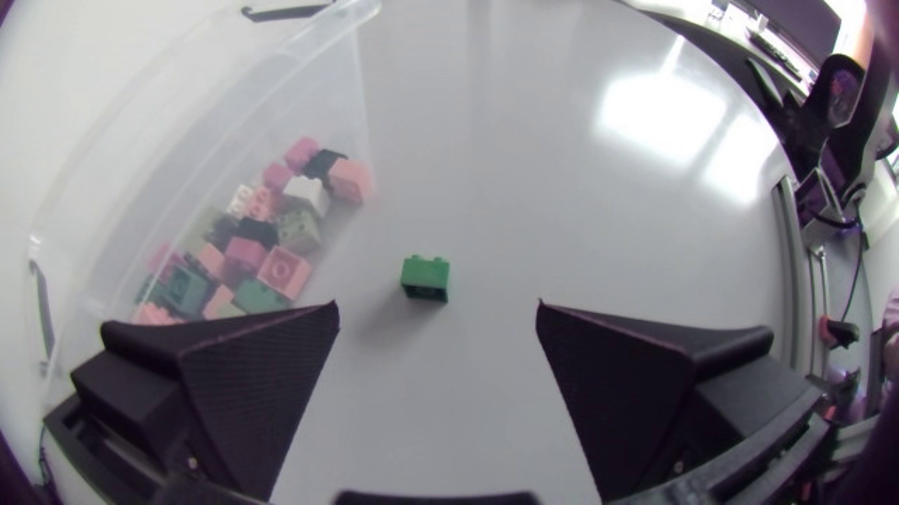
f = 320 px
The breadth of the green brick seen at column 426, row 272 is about 31 mm.
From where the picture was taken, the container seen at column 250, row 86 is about 105 mm away.
